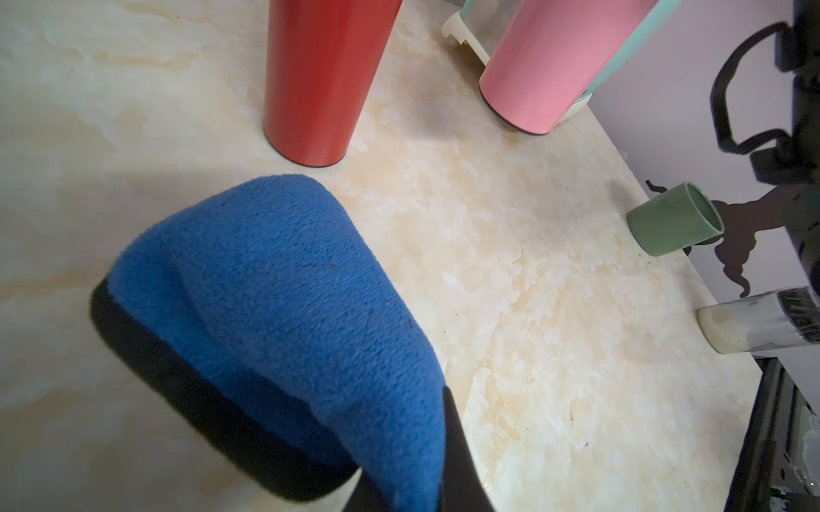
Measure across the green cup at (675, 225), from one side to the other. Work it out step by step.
True size ≈ 7.8 cm
Edges: (661, 194), (686, 247)
Size in pixels = √((686 − 661)² + (247 − 194)²) = 59 px
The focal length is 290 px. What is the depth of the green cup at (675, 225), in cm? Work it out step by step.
Distance from the camera = focal length × true size ÷ size in pixels = 290 × 7.8 ÷ 59 = 38.3 cm
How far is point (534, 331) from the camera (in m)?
0.263
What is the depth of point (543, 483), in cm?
20.7
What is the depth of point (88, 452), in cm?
11.7
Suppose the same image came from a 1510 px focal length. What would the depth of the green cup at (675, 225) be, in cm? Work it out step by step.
Distance from the camera = focal length × true size ÷ size in pixels = 1510 × 7.8 ÷ 59 = 199.6 cm
